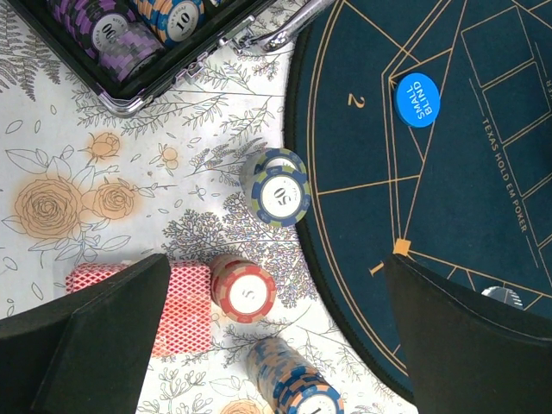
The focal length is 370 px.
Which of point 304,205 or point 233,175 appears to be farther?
point 233,175

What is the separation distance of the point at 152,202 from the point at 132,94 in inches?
3.10

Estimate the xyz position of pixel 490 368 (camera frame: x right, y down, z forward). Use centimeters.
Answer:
(4.4, 3.3, 7.5)

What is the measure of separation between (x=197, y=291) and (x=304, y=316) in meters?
0.102

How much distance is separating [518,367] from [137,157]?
0.858 feet

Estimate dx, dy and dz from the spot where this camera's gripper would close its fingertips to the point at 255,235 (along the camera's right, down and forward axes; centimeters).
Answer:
(-1.7, 0.3, 15.4)

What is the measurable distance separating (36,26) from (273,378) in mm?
264

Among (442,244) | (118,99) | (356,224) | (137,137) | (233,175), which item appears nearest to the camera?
(118,99)

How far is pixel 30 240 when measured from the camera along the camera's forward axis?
251 millimetres

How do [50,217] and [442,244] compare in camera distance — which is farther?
[442,244]

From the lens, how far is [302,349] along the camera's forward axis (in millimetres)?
317

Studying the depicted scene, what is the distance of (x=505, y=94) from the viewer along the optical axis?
0.387 m

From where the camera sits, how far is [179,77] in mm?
248

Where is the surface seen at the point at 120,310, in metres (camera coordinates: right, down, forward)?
(-0.043, 0.028, 0.102)

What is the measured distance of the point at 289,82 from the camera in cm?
30.9

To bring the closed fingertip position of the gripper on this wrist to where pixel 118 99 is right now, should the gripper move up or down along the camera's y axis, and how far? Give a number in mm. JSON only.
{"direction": "up", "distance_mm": 88}

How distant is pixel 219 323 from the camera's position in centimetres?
29.4

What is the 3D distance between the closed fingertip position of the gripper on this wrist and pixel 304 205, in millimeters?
100

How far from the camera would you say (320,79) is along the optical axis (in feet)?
1.033

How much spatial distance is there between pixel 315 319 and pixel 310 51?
0.751 ft

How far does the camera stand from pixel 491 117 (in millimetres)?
380

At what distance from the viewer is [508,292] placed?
382 mm

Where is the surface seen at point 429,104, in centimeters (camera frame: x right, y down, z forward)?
(14.6, -9.6, 34.7)

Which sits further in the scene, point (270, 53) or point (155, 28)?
point (270, 53)

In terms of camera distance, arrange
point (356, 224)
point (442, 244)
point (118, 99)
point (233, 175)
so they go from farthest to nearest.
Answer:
1. point (442, 244)
2. point (356, 224)
3. point (233, 175)
4. point (118, 99)

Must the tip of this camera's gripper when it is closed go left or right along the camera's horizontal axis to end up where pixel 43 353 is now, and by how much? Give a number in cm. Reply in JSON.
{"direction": "left", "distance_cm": 4.5}

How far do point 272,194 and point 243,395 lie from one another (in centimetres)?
17.6
